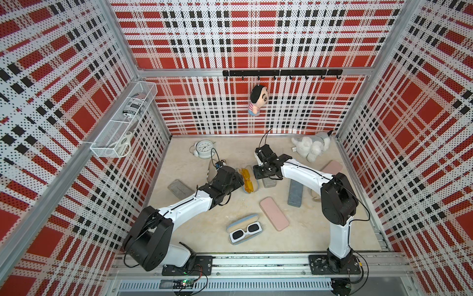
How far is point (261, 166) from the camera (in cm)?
83.4
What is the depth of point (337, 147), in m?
1.190
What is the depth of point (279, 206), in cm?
90.1
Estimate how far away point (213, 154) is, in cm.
112.4
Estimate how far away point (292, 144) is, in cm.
114.3
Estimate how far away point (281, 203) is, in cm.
92.3
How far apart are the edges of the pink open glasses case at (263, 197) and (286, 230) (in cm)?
18.6
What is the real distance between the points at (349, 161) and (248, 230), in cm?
79.6
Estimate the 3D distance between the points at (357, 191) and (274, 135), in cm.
62.8
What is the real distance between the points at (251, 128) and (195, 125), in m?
0.390
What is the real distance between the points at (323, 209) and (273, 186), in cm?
43.4
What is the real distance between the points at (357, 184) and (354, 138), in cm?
28.8
